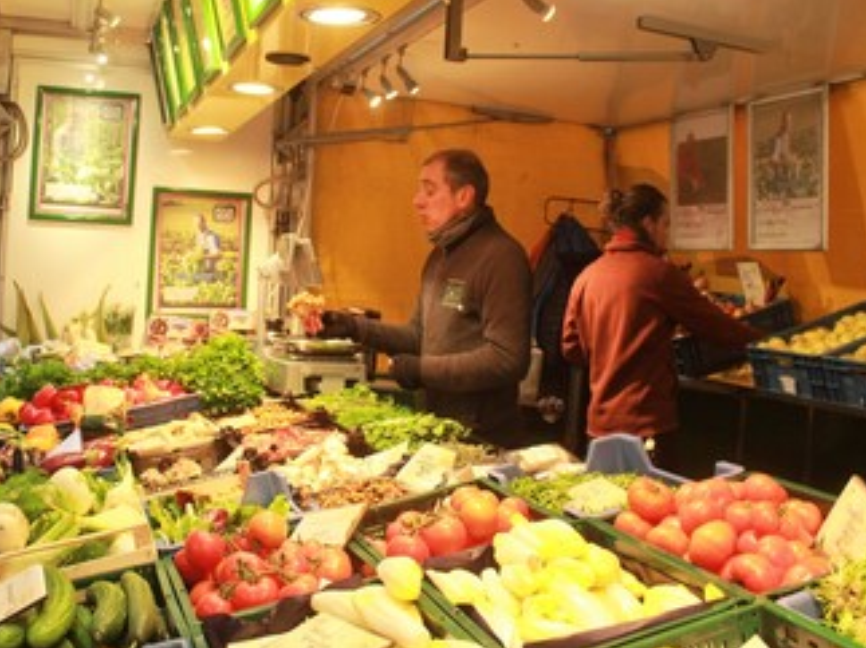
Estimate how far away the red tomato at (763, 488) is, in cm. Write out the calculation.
Endpoints: (744, 486), (788, 494)
Real size: about 11.9 cm
Size in the image = sqrt((788 - 744)^2 + (494 - 486)^2) = 45 px
Focal length: about 880 px
Depth = focal length * real size / size in the image = 880 * 11.9 / 45 = 232.7 cm
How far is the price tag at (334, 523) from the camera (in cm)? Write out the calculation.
Endpoints: (292, 535), (360, 523)
Real size: about 17.0 cm
Size in the image = sqrt((360 - 292)^2 + (535 - 523)^2) = 69 px
Depth = focal length * real size / size in the image = 880 * 17.0 / 69 = 216.8 cm
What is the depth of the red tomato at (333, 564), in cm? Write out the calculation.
Endpoints: (335, 546), (335, 582)
Real size: about 8.1 cm
Size in the image = 582 - 546 = 36 px
Depth = focal length * real size / size in the image = 880 * 8.1 / 36 = 198.0 cm
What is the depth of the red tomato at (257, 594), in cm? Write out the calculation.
Endpoints: (228, 599), (279, 588)
Real size: about 11.0 cm
Size in the image = sqrt((279 - 228)^2 + (599 - 588)^2) = 52 px
Depth = focal length * real size / size in the image = 880 * 11.0 / 52 = 186.2 cm
